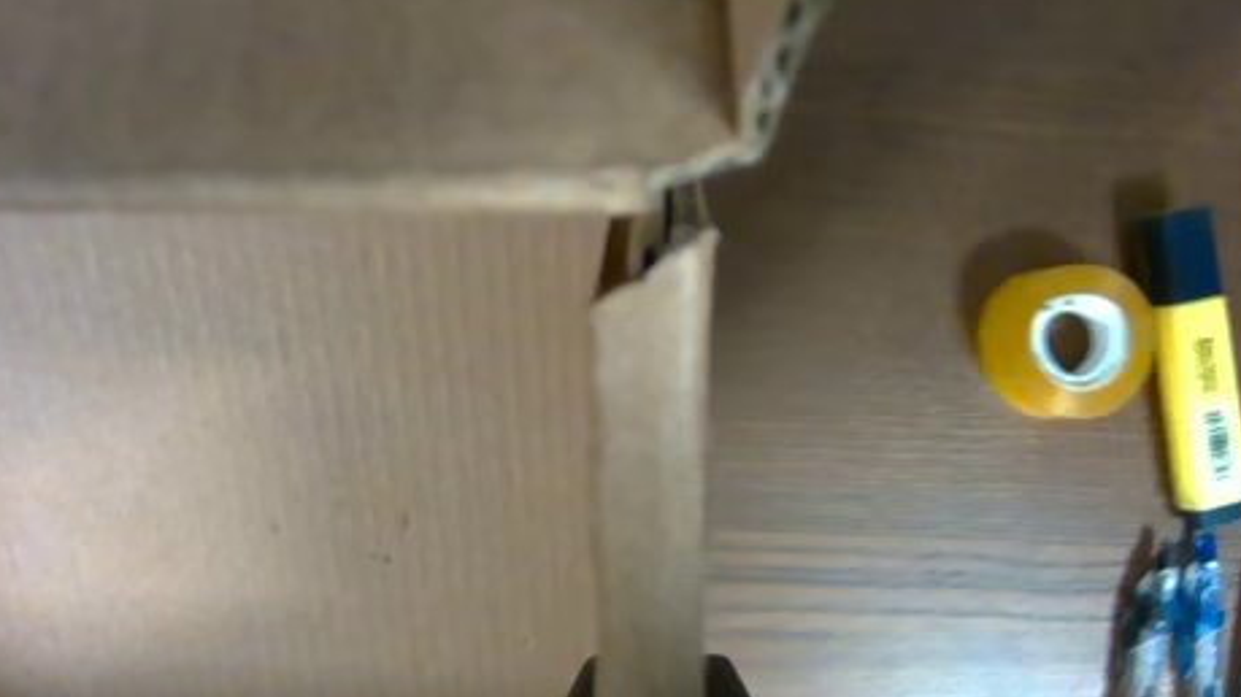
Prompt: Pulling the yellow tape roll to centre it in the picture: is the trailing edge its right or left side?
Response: Right.

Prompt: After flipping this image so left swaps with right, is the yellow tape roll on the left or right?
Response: Left.

